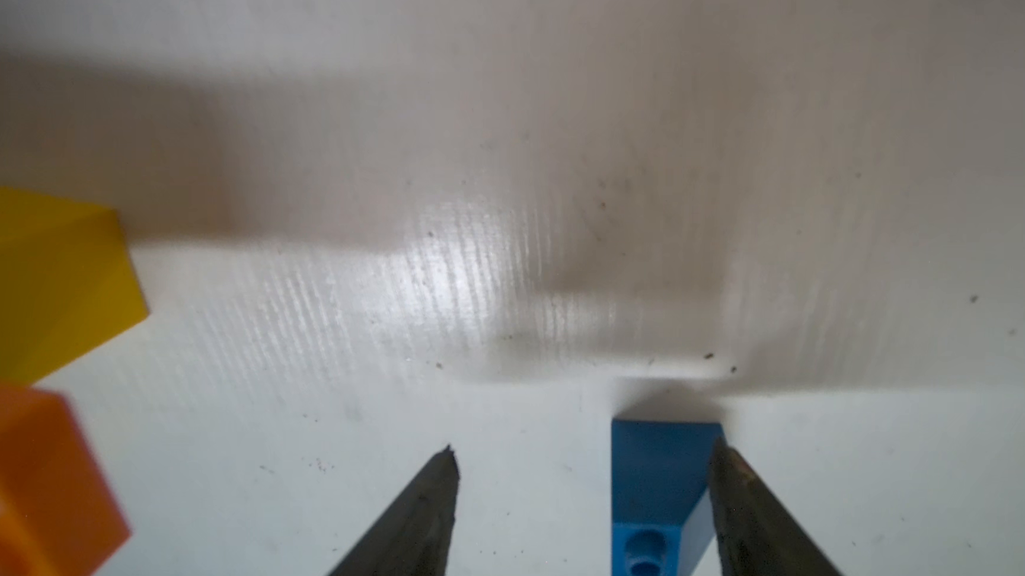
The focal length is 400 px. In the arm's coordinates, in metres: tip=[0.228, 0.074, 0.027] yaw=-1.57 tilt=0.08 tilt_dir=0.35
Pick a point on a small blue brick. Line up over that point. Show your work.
Small blue brick: pixel (661, 474)
Going straight down, the gripper lands at: (577, 403)
Error right in the image: about 0.022 m
Error up in the image: about -0.007 m
Image right, in the arm's axes = (cos(yaw), sin(yaw)) = (cos(-1.57), sin(-1.57)) = (0.001, -1.000)
Image up, in the arm's axes = (-sin(yaw), cos(yaw)) = (1.000, 0.001)
Move = error right * image right + error up * image up = 0.022 * (0.001, -1.000) + (-0.007) * (1.000, 0.001) = (-0.007, -0.022) m
Goal = tip + move = (0.228, 0.074) + (-0.007, -0.022) = (0.221, 0.052) m
Distance to move = sqrt((-0.007)^2 + (-0.022)^2) = 0.023 m
Already lined up (within 0.02 m)? 0.023 >= 0.02, so no
